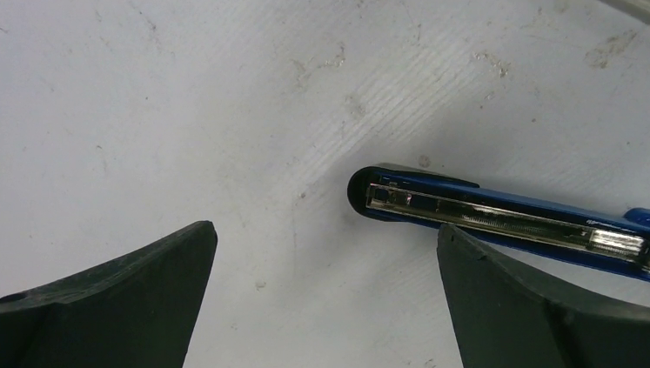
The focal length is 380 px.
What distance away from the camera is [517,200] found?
0.183 m

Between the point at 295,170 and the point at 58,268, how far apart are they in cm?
23.0

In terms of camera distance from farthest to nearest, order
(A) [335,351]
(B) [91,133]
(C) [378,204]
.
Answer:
(B) [91,133], (A) [335,351], (C) [378,204]

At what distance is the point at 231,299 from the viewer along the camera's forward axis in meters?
0.268

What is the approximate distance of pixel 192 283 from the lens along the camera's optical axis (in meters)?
0.129

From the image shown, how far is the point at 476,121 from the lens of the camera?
0.647 ft

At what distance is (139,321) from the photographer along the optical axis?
0.095m

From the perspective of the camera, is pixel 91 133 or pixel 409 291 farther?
pixel 91 133

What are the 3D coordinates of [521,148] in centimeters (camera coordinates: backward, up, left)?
(-19.3, 1.9, -10.3)

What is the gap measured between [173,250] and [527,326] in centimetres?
9.5

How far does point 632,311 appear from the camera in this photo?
0.063m

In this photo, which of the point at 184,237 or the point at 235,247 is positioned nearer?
the point at 184,237

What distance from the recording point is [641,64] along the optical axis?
0.170 m

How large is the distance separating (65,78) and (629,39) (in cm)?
34.5

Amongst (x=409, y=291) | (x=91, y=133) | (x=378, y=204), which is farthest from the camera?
(x=91, y=133)

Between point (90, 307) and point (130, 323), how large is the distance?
17 millimetres

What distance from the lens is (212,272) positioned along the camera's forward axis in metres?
0.267

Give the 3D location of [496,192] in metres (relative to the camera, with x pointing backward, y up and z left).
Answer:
(-0.190, -0.004, -0.088)

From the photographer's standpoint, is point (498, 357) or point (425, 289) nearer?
point (498, 357)

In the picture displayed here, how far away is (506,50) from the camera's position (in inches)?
7.35

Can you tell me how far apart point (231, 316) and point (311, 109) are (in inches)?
6.22

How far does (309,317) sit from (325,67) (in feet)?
0.526

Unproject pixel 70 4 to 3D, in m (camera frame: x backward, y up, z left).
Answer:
(-0.261, 0.122, 0.174)
